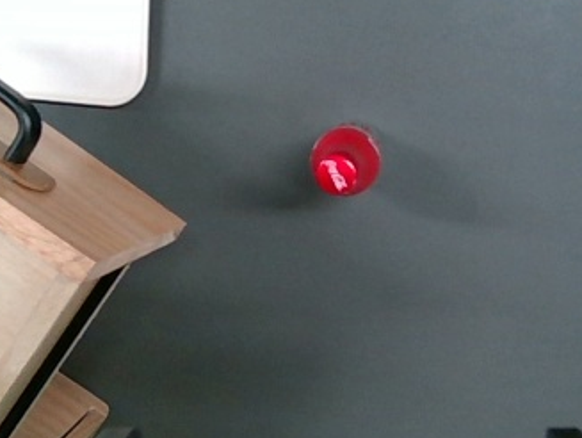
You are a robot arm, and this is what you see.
Roughly how far is the spot at pixel (13,6) from the bottom drawer at pixel (45,428) in the actual scene? (Unit: mm) 374 mm
The spot at pixel (193,422) and the spot at pixel (467,397): distance? (Unit: mm) 272 mm
Distance from the spot at pixel (470,317) to the spot at pixel (43,346)? (Unit: mm) 385 mm
What depth does the camera see the bottom drawer at pixel (45,428) at? (Unit: mm) 625 mm
What's the camera's distance to the spot at pixel (13,6)? (Unit: mm) 644 mm
How far is the spot at pixel (43,346) from where the picture was taken? (Unit: mm) 413 mm
the depth at the spot at pixel (470,317)? (Unit: mm) 639 mm
